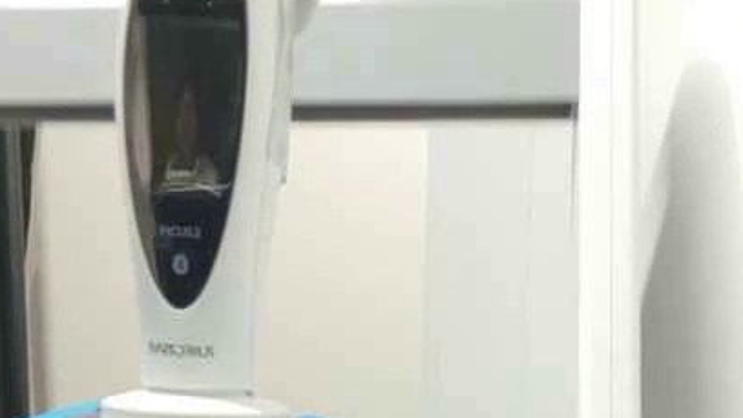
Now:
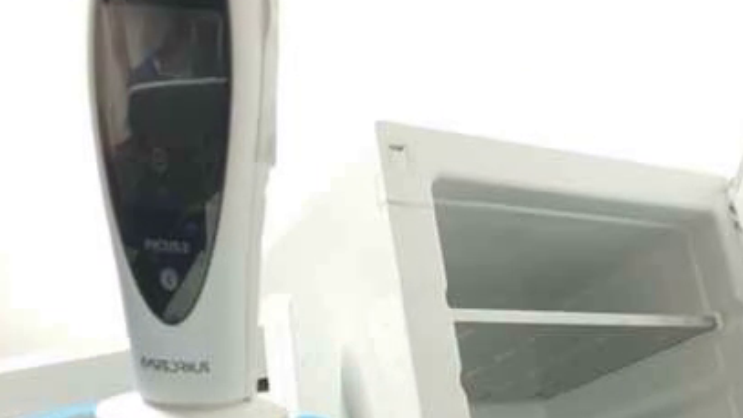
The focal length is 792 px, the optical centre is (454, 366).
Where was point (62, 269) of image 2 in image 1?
out of view
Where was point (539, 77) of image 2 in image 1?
out of view
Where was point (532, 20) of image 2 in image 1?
out of view
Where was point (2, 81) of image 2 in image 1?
out of view
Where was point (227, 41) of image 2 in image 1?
moved
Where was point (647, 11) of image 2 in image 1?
out of view
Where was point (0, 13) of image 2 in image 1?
out of view
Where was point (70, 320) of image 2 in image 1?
out of view
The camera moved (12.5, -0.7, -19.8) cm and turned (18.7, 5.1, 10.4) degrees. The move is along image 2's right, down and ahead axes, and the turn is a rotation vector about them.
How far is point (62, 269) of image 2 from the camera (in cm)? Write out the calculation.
Match in image 1: out of view, so can't triangulate
Depth by eye ≈ 126.0 cm
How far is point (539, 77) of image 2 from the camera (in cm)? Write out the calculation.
Match in image 1: out of view, so can't triangulate
Depth by eye ≈ 83.0 cm
